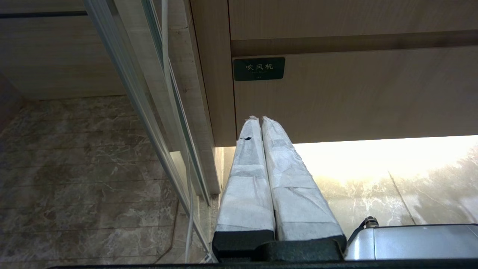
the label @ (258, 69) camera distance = 475 millimetres
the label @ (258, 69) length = 102 millimetres
